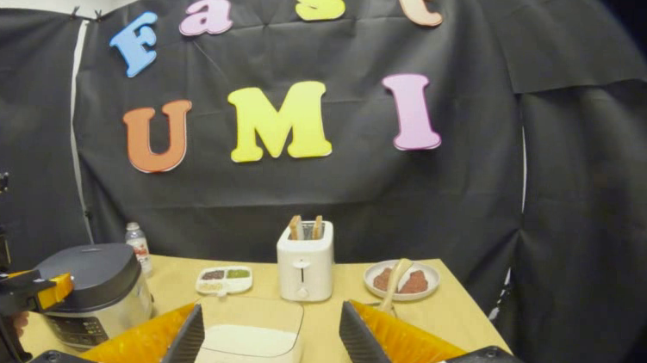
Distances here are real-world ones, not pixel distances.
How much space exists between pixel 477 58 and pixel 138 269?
133.5 centimetres

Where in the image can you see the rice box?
(250,354)

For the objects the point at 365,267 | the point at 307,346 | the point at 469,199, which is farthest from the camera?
the point at 469,199

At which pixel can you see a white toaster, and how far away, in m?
(305, 270), 0.592 m

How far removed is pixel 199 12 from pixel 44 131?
0.97m

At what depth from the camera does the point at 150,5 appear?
87.5 centimetres

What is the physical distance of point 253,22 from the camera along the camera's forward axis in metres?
0.94

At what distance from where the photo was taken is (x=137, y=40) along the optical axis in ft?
2.90

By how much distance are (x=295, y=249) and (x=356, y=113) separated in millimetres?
576

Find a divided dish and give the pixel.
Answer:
(225, 279)

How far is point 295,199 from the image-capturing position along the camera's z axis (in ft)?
3.11

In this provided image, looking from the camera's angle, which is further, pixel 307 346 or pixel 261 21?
pixel 261 21

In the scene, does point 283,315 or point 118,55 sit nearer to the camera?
point 283,315

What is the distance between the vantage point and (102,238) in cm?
90.4

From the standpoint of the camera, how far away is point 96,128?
88.1 cm

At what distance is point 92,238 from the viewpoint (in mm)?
900

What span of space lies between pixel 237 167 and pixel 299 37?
61.8 cm

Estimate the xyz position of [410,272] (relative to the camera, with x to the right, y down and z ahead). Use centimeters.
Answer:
(25.7, 28.2, 72.8)

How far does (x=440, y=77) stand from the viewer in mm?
889

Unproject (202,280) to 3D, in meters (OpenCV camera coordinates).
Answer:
(-0.328, 0.317, 0.680)

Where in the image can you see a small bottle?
[136, 246]

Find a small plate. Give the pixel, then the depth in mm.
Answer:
(407, 285), 650 mm
